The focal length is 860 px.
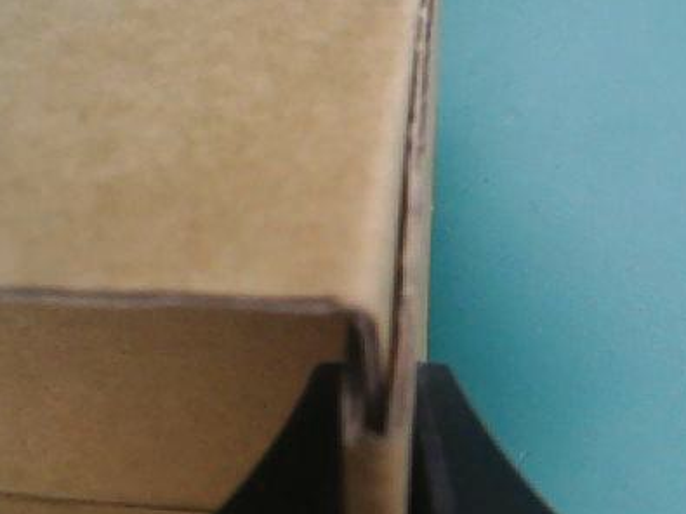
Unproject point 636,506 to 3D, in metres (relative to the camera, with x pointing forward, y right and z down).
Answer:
(0.242, 0.081, 0.069)

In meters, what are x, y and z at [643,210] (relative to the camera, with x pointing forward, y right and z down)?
(0.239, 0.084, -0.013)

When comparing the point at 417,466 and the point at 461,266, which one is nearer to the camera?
the point at 417,466

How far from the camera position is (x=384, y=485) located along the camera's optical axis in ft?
0.278

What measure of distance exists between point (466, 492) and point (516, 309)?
0.163 metres

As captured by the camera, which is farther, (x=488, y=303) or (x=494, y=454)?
(x=488, y=303)

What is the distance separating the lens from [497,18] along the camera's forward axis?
0.244 meters

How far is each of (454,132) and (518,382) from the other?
7.4cm

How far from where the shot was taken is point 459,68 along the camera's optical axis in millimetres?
246

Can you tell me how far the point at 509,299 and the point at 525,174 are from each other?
3.6cm

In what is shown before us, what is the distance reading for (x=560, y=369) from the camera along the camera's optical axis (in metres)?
0.243

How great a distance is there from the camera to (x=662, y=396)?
9.43 inches

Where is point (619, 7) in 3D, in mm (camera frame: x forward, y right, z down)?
(238, 78, -71)

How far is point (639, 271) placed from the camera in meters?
0.239

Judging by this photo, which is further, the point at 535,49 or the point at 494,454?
the point at 535,49

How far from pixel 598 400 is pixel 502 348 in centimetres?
3.0

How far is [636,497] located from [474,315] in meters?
0.066

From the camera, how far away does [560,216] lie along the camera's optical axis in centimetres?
24.2

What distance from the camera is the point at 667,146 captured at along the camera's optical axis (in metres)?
0.237

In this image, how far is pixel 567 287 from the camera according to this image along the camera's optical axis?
0.242 m

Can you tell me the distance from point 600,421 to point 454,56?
0.366 ft
